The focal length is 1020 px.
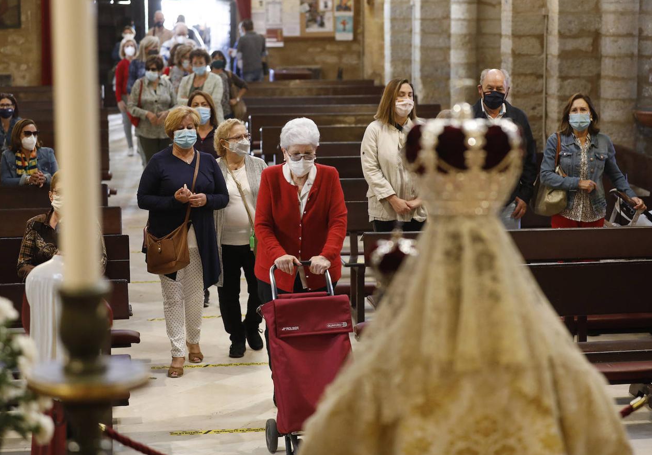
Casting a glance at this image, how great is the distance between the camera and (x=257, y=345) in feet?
20.9

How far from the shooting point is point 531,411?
2.10 m

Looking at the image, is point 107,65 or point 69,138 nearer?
point 69,138

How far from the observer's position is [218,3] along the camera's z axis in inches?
923

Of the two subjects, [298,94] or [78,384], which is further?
[298,94]

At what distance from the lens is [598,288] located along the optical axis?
5259mm

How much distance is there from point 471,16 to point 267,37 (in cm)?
914

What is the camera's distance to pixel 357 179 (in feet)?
25.8

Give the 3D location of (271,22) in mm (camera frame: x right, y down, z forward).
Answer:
(-1157, -4333, 21663)

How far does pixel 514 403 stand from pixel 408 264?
0.36 m

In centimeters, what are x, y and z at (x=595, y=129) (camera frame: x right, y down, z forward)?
(173, -63, 659)

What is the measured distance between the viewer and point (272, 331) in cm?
425

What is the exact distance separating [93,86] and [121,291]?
3900 millimetres

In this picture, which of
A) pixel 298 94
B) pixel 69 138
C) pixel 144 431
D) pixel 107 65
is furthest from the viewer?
pixel 107 65

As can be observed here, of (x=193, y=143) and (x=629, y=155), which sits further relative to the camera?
(x=629, y=155)

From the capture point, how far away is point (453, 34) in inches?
529

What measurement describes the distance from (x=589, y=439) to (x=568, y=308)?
3152 millimetres

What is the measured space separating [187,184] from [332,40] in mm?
16631

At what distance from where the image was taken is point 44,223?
531 centimetres

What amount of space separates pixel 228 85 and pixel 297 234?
6.53 m

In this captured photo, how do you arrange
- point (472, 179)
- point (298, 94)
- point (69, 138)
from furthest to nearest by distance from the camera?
1. point (298, 94)
2. point (472, 179)
3. point (69, 138)

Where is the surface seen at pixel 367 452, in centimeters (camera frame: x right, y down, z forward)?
(9, 47, 216)

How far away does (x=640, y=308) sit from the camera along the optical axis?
5290 millimetres
